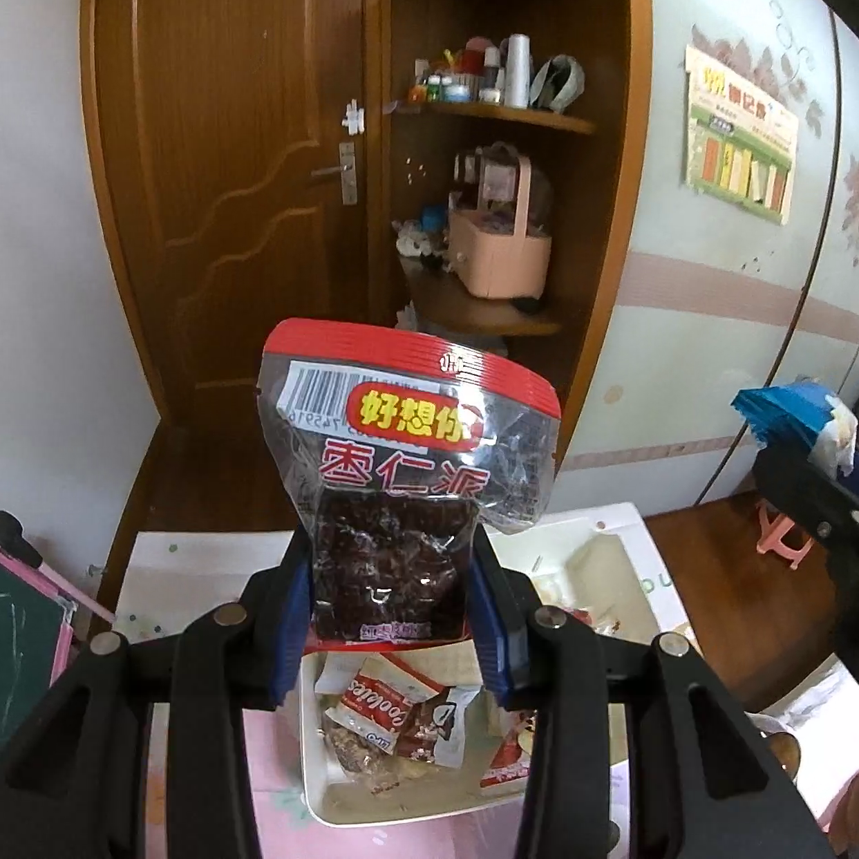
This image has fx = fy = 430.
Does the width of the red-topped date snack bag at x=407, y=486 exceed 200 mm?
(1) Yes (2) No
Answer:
2
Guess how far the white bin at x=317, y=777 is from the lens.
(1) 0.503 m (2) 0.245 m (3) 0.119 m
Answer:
2
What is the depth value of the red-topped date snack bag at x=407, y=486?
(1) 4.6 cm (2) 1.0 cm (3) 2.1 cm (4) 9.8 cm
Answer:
4
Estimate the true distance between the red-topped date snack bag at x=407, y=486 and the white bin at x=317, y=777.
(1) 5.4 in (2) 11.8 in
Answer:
2
